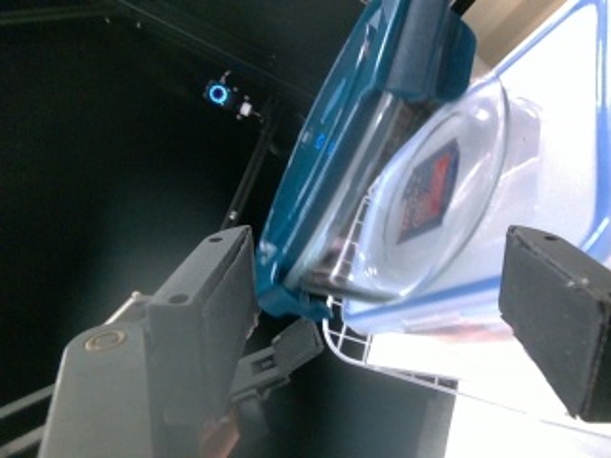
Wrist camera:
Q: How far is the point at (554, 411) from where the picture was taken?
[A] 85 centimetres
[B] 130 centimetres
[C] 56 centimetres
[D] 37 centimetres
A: [D] 37 centimetres
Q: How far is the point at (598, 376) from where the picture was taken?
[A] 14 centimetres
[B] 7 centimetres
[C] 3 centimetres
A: [B] 7 centimetres
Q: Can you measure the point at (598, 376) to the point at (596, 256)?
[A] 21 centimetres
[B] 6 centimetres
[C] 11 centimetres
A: [B] 6 centimetres
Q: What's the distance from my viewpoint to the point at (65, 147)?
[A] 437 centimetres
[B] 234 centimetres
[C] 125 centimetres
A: [C] 125 centimetres
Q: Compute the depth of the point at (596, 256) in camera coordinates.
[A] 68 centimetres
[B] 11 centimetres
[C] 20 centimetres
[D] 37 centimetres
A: [B] 11 centimetres
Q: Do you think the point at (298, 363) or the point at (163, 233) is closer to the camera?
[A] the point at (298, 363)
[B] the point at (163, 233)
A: [A] the point at (298, 363)
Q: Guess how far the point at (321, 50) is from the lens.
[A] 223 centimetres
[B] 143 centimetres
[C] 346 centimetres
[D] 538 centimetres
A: [B] 143 centimetres
